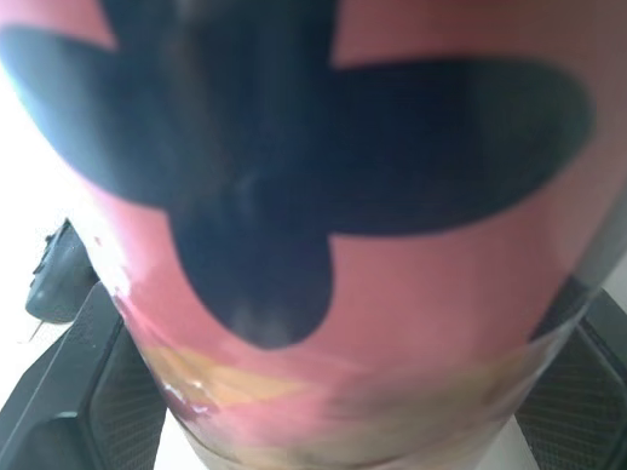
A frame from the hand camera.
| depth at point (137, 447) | 6 centimeters. |
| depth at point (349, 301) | 5 centimeters. |
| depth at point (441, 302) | 5 centimeters. |
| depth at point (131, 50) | 4 centimeters. |
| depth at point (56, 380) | 6 centimeters. |
